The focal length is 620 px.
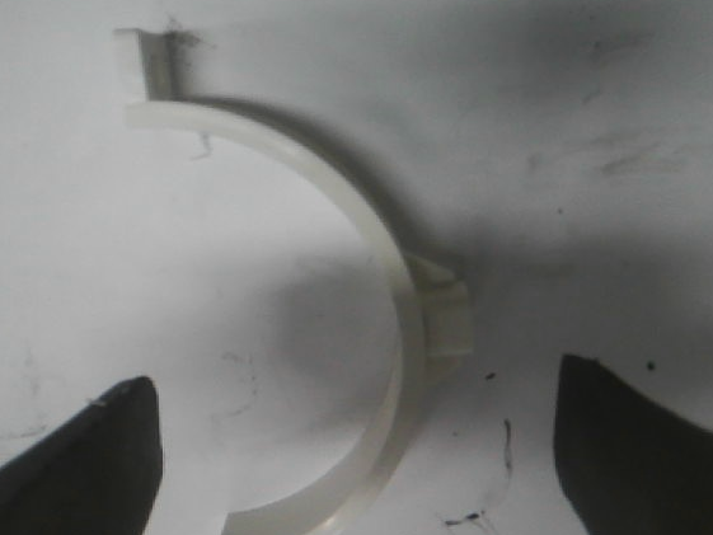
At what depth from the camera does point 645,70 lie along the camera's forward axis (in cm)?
16.1

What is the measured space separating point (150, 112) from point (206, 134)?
0.060ft

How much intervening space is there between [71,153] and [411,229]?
0.301ft

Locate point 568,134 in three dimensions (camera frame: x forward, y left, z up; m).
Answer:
(0.164, -0.055, 0.035)

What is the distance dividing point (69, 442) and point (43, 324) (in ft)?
0.316

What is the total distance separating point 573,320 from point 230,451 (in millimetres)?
104

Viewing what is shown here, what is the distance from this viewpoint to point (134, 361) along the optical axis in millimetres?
176

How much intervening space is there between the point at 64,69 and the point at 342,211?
0.080 meters

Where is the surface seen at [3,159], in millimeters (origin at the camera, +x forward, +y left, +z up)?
(164, 93, 28)

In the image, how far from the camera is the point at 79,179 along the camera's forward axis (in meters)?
0.165

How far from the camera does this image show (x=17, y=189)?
16.6cm

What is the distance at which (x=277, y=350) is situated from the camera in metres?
0.176

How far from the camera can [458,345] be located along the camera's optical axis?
0.535ft

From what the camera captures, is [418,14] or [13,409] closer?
[418,14]

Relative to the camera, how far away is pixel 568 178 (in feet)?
0.546

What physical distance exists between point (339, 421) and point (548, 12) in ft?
0.403

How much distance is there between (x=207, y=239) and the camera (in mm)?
169

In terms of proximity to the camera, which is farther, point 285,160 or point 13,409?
point 13,409

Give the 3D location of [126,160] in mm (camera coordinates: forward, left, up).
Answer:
(164, 61, 28)

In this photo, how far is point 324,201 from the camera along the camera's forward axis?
0.546ft

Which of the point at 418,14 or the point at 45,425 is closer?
the point at 418,14
